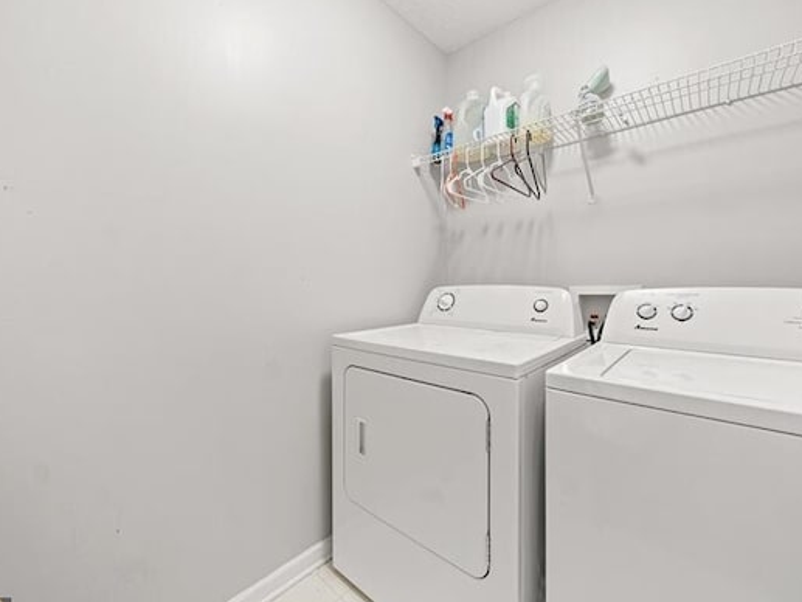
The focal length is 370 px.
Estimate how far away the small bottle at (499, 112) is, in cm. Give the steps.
Edge pixels: (494, 86), (494, 137)
Actual span: about 23.3 cm
Span in the image = 137 - 86 = 51 px
Distance from the camera = focal length * actual span / span in the image = 370 * 23.3 / 51 = 169.0 cm
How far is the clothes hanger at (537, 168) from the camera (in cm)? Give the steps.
Edge pixels: (536, 130), (537, 199)
Actual span: about 33.6 cm
Span in the image = sqrt((537 - 536)^2 + (199 - 130)^2) = 69 px
Distance from the camera = focal length * actual span / span in the image = 370 * 33.6 / 69 = 180.2 cm
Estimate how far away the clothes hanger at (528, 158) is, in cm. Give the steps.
Edge pixels: (524, 132), (539, 199)
Actual span: about 33.7 cm
Span in the image = sqrt((539 - 524)^2 + (199 - 132)^2) = 69 px
Distance from the camera = focal length * actual span / span in the image = 370 * 33.7 / 69 = 180.7 cm
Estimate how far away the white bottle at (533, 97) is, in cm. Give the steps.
Edge pixels: (533, 74), (534, 125)
Actual span: about 23.2 cm
Span in the image = sqrt((534 - 533)^2 + (125 - 74)^2) = 51 px
Distance from the camera = focal length * actual span / span in the image = 370 * 23.2 / 51 = 168.3 cm
